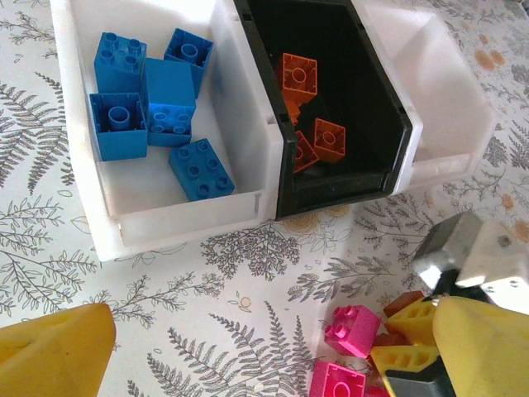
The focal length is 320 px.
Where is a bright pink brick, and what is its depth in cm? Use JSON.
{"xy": [351, 334], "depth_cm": 22.9}
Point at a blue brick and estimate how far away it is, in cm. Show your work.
Location: (195, 165)
Opposite edges: (180, 182), (219, 161)
Span in the image = √((219 - 180)² + (182 - 161)²) = 44 px
Real span ≈ 3.3 cm
Distance = focal length × real span / span in the image = 320 × 3.3 / 44 = 24.0 cm
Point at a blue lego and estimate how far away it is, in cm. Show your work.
Location: (186, 47)
Opposite edges: (165, 55), (205, 69)
Span in the image = √((205 - 165)² + (69 - 55)²) = 42 px
Real span ≈ 3.2 cm
Distance = focal length × real span / span in the image = 320 × 3.2 / 42 = 24.4 cm
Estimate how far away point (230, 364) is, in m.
0.22
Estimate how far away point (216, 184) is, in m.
0.24
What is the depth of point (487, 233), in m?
0.16
